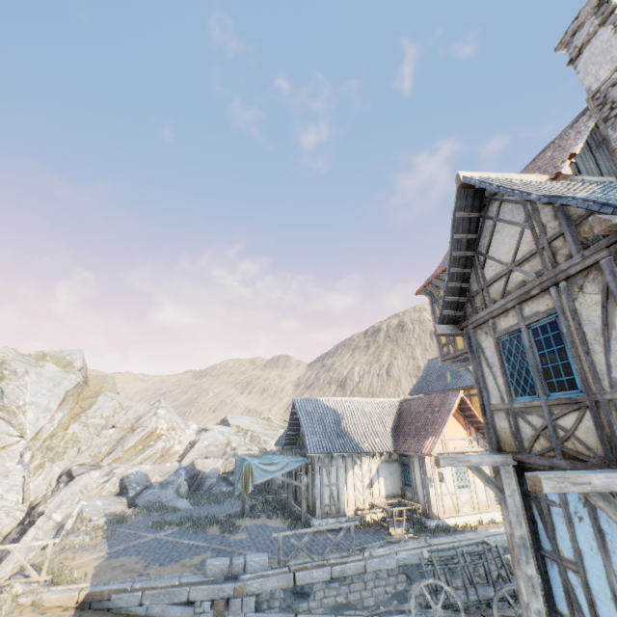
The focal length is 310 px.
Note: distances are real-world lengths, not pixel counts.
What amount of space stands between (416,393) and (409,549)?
43.3 feet

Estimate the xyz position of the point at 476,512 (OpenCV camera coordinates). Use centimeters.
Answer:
(861, 1043, 1578)

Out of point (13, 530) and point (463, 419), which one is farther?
point (13, 530)

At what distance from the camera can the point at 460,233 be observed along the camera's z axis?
7.39 m

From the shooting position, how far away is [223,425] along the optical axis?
41188mm

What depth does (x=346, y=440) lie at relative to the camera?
17391 mm

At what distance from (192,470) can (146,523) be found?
31.5ft

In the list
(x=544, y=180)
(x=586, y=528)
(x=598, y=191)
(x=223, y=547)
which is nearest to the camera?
(x=586, y=528)

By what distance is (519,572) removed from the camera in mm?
5559

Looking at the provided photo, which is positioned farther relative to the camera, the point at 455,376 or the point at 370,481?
the point at 455,376

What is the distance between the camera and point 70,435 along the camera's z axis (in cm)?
2541

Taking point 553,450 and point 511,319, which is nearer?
point 553,450

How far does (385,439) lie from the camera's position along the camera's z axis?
18.2 m

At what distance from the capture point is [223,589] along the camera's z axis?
998cm

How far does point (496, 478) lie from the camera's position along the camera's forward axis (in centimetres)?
619

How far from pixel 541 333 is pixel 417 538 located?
12245 millimetres

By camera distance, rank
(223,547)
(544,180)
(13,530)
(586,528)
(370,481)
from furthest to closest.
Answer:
(13,530) > (370,481) > (223,547) > (544,180) > (586,528)

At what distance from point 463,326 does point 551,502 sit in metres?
3.88

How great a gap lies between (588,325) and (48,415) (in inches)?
1312

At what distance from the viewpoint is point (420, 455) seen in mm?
15609

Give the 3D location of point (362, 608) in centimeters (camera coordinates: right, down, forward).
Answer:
(195, 1077, 1106)

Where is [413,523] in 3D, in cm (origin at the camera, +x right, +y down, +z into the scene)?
(498, 1021, 1469)

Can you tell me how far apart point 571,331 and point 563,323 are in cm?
16
